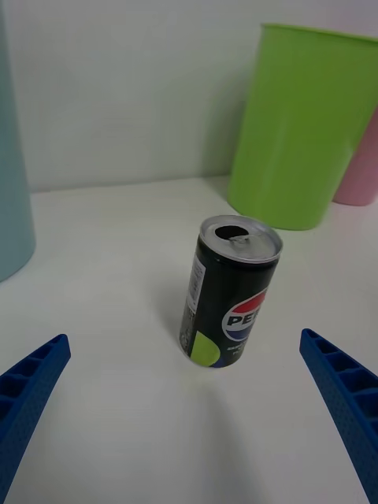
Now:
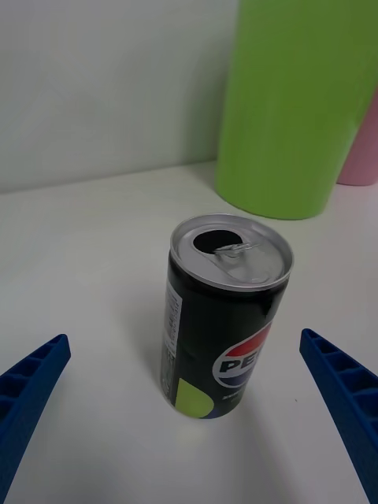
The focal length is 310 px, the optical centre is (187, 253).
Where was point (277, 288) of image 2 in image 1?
[270, 264]
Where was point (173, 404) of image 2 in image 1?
[189, 355]
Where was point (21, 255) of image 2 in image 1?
[68, 241]
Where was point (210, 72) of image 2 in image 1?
[230, 100]
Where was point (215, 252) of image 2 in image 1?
[229, 239]
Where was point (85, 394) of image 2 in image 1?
[123, 344]
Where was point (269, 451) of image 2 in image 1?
[259, 392]
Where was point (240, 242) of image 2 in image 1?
[247, 234]
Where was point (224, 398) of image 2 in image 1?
[228, 349]
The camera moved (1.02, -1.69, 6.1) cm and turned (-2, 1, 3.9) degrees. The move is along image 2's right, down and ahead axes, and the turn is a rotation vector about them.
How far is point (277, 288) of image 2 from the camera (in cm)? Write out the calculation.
In image 1: (270, 264)
Lens distortion: small
With the camera's turn undone = (270, 264) rotated by (2, -1, -3.9) degrees = (264, 248)
Parallax in y = 248 - 288 = -40 px
Pixels from centre = 248 - 253 = -5 px
Depth = (focal length × move down - pixels from centre × move ahead) / parallax = (310 × (-1.69) - (-5) × 6.1) / (-40) = (-523.9 - (-30.5)) / (-40) = -493.4 / (-40) = 12.3 cm
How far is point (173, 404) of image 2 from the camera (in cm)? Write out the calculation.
In image 1: (189, 355)
Lens distortion: small
With the camera's turn undone = (189, 355) rotated by (2, -1, -3.9) degrees = (190, 343)
Parallax in y = 343 - 404 = -61 px
Pixels from centre = 343 - 253 = 90 px
Depth = (focal length × move down - pixels from centre × move ahead) / parallax = (310 × (-1.69) - 90 × 6.1) / (-61) = (-523.9 - 549) / (-61) = -1072.9 / (-61) = 17.6 cm
